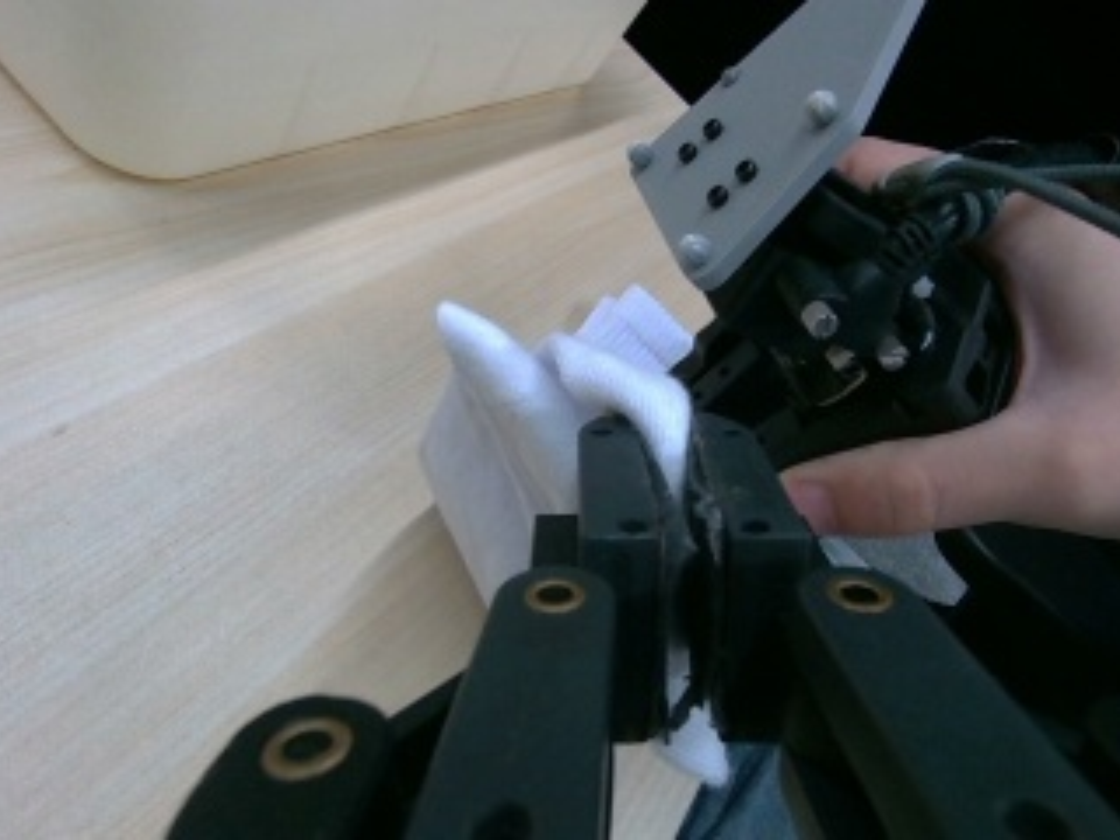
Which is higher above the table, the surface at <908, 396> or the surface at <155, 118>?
It's the surface at <908, 396>.
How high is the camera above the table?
It's 19.5 cm up.
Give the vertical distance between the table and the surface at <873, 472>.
It's 11.1 cm up.
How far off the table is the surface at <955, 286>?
Its height is 14.1 cm.
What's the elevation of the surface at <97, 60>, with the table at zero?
Its height is 3.9 cm.
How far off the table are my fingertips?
The tips are 12.0 cm up.
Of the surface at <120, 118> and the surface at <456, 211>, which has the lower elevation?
The surface at <456, 211> is lower.
